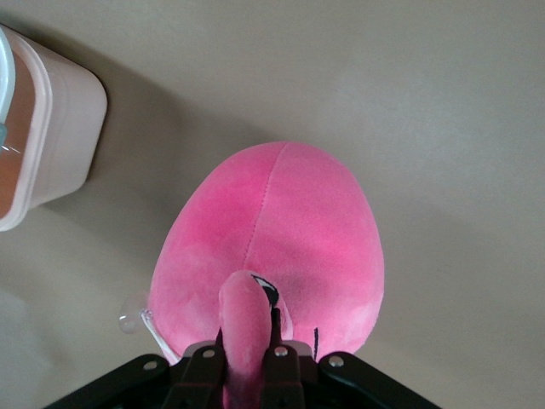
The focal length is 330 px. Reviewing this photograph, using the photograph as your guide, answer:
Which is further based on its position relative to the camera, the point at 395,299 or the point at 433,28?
the point at 395,299

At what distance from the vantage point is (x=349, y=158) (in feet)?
1.435

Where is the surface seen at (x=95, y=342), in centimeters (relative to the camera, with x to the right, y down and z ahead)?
(-32.9, 25.1, 60.1)

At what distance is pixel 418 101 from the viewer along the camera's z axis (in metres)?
0.405

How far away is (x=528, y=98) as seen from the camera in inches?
15.02

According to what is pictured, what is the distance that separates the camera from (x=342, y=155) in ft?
1.438

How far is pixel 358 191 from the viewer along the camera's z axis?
21.0cm

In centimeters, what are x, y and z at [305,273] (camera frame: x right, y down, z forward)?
(1.6, 3.6, 17.6)

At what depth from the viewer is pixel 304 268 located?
0.579 feet

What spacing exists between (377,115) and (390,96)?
0.027 meters

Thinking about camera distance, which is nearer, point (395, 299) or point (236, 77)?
point (236, 77)

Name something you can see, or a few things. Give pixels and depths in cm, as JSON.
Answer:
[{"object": "toy", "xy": [281, 231], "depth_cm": 18.4}]

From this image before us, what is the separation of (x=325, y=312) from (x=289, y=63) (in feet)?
1.138

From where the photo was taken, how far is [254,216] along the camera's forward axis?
187 mm

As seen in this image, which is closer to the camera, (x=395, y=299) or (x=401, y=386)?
(x=401, y=386)

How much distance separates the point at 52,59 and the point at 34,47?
1.24 inches

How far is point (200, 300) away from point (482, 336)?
46.0 centimetres

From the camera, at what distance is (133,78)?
1.537 ft
